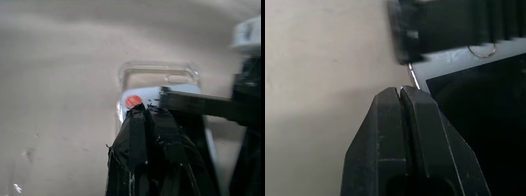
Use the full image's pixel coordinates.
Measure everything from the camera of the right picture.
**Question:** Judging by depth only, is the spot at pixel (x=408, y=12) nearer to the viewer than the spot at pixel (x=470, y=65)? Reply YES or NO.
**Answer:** YES

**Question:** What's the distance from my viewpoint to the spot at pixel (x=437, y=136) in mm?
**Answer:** 68

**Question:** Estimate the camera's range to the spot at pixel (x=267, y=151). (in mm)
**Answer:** 104

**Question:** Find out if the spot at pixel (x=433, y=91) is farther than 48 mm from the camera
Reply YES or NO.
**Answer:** YES

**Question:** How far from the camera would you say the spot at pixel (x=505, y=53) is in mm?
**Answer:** 121

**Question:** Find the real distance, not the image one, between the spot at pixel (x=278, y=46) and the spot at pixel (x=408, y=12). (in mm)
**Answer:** 81

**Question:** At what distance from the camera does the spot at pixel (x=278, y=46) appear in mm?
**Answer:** 132

